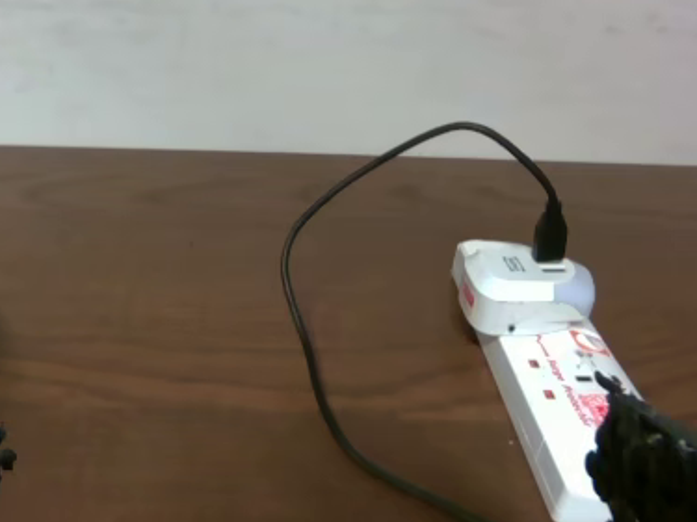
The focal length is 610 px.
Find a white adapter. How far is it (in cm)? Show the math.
Position in the image: (526, 301)
Edge pixels: (502, 399), (610, 353)
Size in pixels = sqrt((610 - 502)^2 + (399 - 353)^2) = 117 px
Actual size: about 6.1 cm
Distance = focal length * actual size / size in pixels = 610 * 6.1 / 117 = 31.8 cm
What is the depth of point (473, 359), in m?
0.353
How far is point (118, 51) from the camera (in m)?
0.555
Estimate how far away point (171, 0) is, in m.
0.530
